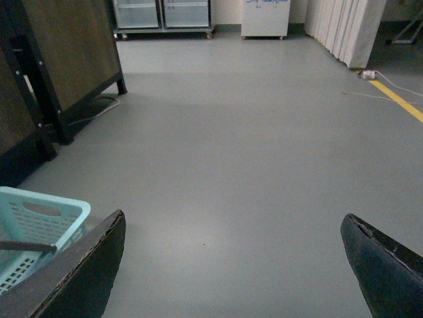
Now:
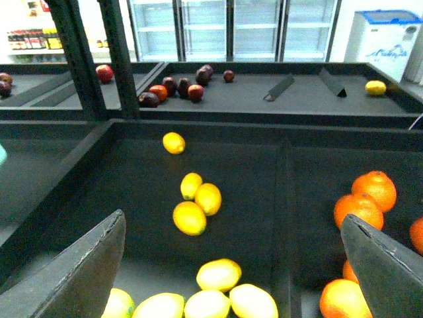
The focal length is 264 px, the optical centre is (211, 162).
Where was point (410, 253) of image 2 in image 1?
on the gripper
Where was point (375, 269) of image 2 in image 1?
on the gripper
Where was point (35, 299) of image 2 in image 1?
on the gripper
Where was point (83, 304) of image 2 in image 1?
on the gripper
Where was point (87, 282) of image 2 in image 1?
on the gripper
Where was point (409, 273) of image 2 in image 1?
on the gripper
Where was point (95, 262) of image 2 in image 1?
on the gripper
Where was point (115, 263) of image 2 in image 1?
on the gripper
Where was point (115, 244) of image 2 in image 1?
on the gripper
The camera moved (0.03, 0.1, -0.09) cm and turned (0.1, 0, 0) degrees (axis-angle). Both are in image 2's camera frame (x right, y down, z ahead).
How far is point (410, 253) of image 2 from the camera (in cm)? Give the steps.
Match in image 1: it moves with the camera, so can't triangulate
Depth by eye ≈ 7.7 cm
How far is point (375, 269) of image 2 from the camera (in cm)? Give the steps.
Match in image 1: it moves with the camera, so can't triangulate
Depth by eye ≈ 8.2 cm
